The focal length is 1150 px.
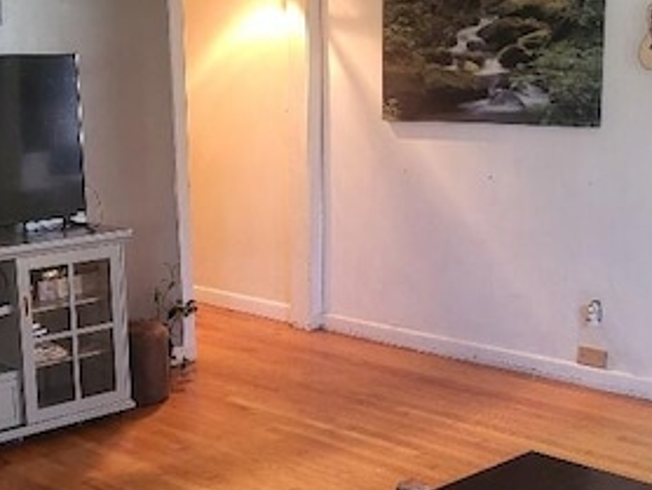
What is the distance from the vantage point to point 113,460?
4006 mm

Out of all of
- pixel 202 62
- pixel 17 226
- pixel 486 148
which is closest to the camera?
pixel 17 226

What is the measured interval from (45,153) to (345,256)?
1904 mm

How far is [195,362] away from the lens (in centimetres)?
528

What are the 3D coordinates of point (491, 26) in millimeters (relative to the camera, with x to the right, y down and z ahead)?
(686, -910, 4942)

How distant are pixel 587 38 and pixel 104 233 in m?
2.05

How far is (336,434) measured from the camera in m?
4.26

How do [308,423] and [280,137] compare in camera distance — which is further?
[280,137]

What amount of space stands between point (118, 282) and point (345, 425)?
1.03 meters

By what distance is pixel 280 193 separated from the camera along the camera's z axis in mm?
5950

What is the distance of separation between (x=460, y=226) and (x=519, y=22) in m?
0.93

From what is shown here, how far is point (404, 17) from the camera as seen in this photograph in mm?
5245

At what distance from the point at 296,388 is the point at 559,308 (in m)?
1.16

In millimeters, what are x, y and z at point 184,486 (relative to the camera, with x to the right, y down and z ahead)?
(-469, 799, 3749)

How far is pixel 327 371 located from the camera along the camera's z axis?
5.12 m

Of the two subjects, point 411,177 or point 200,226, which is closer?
point 411,177

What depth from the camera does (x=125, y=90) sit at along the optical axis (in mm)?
4878

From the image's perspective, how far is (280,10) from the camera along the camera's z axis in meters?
5.74

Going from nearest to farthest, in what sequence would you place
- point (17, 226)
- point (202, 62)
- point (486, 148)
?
point (17, 226) < point (486, 148) < point (202, 62)

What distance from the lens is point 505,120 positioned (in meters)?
4.98

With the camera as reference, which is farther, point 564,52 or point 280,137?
point 280,137

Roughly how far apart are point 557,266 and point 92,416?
2032 millimetres

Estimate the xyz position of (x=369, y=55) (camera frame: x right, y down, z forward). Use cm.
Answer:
(20, -88, 545)
